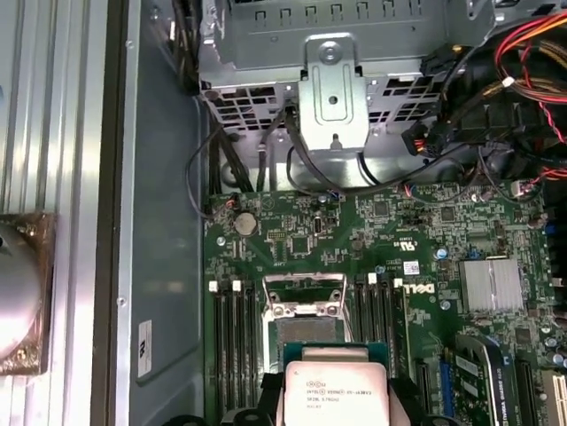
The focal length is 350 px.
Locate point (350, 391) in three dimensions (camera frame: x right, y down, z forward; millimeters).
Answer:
(25, 65, 129)

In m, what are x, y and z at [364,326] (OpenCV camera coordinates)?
(0.070, 0.094, 0.301)

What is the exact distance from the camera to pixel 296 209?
312 mm

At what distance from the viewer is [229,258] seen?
0.311m

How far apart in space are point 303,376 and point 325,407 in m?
0.013

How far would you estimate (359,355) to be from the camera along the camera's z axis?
138 millimetres

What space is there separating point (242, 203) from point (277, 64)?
12.2cm

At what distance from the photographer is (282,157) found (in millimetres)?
324

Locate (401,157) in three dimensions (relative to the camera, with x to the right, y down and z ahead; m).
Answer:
(0.108, -0.055, 0.320)

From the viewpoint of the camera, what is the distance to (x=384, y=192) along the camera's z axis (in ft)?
1.026

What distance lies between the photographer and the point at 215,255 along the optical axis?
311 millimetres

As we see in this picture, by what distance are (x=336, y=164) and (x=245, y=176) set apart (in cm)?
8.3

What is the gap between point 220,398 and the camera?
0.989ft

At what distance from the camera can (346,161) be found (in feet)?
1.051

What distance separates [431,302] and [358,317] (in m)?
0.065

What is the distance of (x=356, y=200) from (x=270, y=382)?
0.667ft

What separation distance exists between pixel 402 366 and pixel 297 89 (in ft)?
0.790

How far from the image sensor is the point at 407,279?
0.307m
